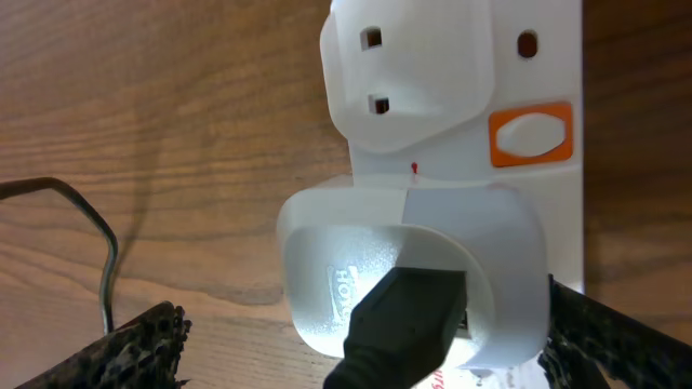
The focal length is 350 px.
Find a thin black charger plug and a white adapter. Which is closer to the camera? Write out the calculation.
Thin black charger plug: at (407, 317), depth ≈ 5.7 cm
White adapter: at (452, 71), depth ≈ 9.1 cm
Depths: 5.7 < 9.1
Closer: thin black charger plug
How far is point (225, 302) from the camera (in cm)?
19.0
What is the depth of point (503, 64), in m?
0.089
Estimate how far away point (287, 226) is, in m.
0.093
